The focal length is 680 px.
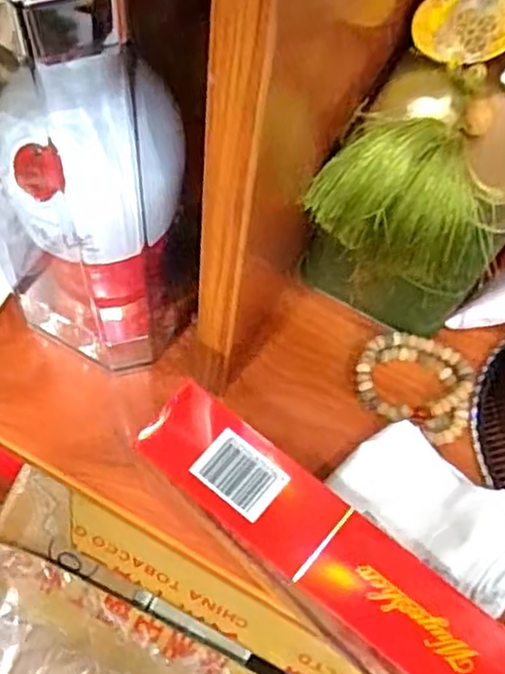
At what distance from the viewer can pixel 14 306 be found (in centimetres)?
45.5

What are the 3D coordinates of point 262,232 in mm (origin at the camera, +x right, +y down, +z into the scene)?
(4, -62, 470)

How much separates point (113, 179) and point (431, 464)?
248mm

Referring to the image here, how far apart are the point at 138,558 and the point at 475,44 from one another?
1.221 ft

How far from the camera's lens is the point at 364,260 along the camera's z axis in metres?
0.402

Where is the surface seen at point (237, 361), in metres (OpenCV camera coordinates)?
(-0.011, 0.020, 0.457)

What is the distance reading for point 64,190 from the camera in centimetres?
32.4

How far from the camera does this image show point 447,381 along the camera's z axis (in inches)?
18.06

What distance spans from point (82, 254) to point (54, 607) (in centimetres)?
27.7

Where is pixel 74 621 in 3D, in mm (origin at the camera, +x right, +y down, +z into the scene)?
(-135, 217, 474)

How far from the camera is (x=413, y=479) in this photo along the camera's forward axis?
415 mm

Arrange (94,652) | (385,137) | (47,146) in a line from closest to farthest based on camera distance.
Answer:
1. (47,146)
2. (385,137)
3. (94,652)

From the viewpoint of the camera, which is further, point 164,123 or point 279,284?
point 279,284

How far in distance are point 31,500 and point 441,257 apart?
32.9cm

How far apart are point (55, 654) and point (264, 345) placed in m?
0.281

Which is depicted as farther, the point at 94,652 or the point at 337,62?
the point at 94,652

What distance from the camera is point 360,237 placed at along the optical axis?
1.289ft

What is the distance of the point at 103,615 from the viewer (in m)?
0.477

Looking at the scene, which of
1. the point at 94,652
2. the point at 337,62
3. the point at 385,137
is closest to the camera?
the point at 385,137

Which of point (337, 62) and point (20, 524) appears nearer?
point (337, 62)

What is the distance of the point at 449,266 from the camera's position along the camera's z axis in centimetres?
39.0

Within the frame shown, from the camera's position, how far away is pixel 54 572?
0.477 m

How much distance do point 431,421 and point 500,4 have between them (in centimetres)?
21.5
